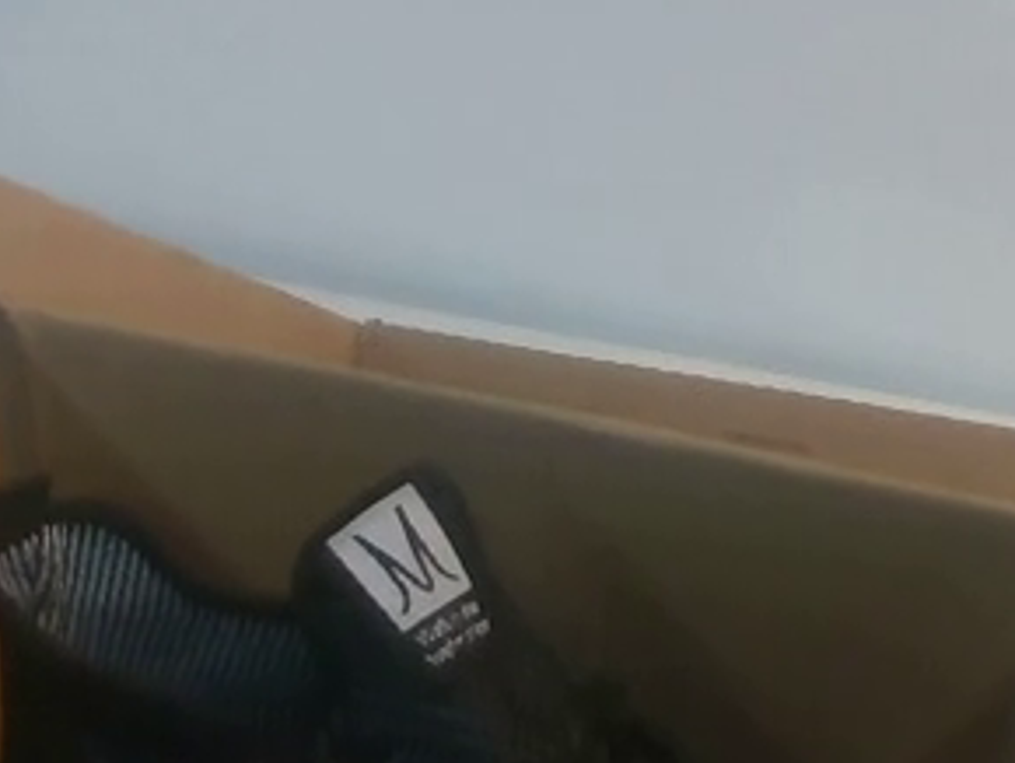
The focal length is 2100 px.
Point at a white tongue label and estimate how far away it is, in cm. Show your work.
Location: (393, 547)
Endpoints: (368, 511), (436, 613)
Size in the image = sqrt((436 - 368)^2 + (613 - 511)^2) = 123 px
True size ≈ 2.7 cm
Depth = focal length * true size / size in the image = 2100 * 2.7 / 123 = 46.1 cm
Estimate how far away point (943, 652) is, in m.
0.472
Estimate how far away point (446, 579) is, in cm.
45.8
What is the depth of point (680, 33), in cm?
77.3
